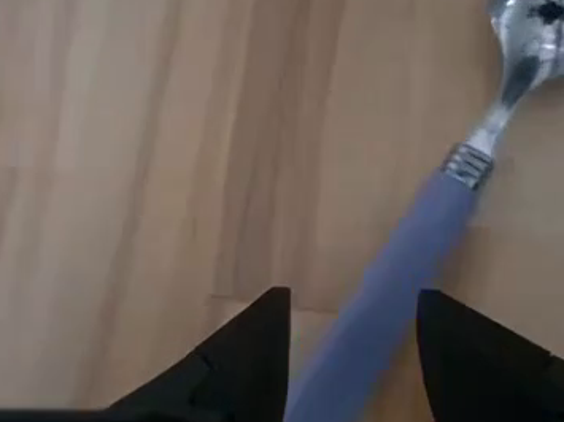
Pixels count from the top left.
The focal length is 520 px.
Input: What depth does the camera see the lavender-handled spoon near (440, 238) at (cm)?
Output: 12.5 cm.
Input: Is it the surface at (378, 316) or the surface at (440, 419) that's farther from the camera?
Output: The surface at (378, 316).
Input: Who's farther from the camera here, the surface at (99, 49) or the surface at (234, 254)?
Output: The surface at (99, 49).
